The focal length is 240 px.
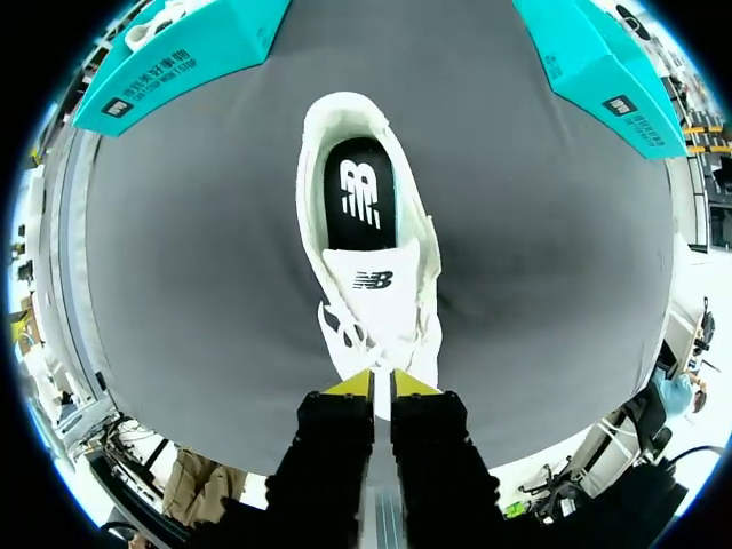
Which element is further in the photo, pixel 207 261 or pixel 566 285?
pixel 566 285

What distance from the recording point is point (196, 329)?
0.780ft

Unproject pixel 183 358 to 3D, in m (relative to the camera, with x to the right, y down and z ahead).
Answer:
(-0.292, 0.112, 0.245)

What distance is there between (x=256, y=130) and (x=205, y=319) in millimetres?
232

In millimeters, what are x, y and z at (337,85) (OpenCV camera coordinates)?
(-51, -216, 196)

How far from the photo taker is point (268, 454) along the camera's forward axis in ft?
0.935

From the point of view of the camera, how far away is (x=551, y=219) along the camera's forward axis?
9.48 inches

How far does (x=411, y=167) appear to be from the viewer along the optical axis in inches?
8.72

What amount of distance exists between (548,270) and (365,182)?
244mm

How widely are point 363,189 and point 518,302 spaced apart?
21.9cm

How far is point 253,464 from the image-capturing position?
0.292m

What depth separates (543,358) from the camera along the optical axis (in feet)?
0.916

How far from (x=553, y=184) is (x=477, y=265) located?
0.157 m

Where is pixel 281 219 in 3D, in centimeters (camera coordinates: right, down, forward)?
(-10.4, -6.3, 22.2)

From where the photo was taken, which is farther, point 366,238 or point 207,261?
point 207,261

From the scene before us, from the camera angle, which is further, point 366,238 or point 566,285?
point 566,285

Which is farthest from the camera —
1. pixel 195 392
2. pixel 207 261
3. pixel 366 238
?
pixel 195 392

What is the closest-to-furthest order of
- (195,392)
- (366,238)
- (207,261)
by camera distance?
(366,238) → (207,261) → (195,392)

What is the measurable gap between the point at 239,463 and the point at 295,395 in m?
0.263

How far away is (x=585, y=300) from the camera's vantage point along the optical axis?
268 millimetres

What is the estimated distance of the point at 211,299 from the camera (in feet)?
0.761

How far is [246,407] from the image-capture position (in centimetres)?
26.3

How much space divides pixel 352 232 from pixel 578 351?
387 millimetres
